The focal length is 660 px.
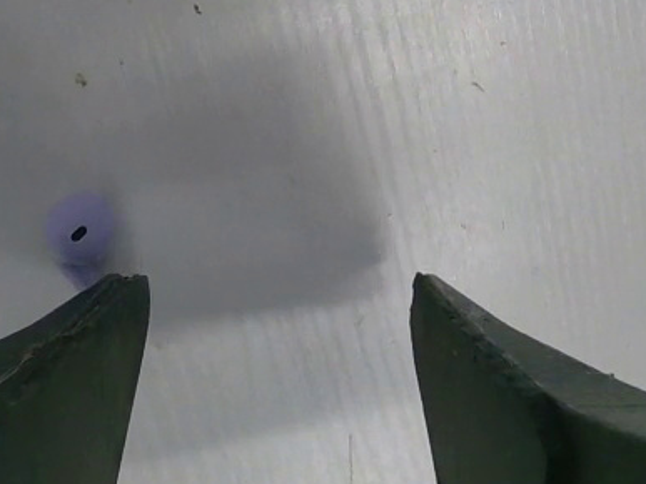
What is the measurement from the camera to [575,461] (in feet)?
0.220

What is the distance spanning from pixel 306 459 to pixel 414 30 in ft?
0.379

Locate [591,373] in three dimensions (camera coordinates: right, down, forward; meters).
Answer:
(0.037, 0.018, 0.093)

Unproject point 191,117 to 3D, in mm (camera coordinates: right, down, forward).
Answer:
(-30, -28, 144)

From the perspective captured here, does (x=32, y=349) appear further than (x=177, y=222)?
No

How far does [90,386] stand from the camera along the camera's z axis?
0.354ft

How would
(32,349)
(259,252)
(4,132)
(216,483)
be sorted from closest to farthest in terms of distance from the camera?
(32,349), (4,132), (259,252), (216,483)

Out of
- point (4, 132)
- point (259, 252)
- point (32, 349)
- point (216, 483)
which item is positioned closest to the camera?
point (32, 349)

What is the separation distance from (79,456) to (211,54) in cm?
8.5

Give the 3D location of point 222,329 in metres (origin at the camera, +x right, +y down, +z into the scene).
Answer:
(-0.025, 0.022, 0.164)

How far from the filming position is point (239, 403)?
0.172 meters

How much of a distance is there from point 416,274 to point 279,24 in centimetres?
6.6

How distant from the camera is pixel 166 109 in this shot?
0.465 feet

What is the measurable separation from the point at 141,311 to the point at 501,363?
0.082 m

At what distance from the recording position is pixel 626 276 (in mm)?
182

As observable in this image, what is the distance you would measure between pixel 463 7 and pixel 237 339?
9.6cm

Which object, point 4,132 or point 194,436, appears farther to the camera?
point 194,436

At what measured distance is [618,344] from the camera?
0.621 feet

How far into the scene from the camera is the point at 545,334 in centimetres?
18.3

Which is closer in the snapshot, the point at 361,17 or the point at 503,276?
the point at 361,17

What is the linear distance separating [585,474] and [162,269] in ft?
0.364

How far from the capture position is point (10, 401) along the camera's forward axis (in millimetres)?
77

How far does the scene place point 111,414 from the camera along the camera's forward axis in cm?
12.1
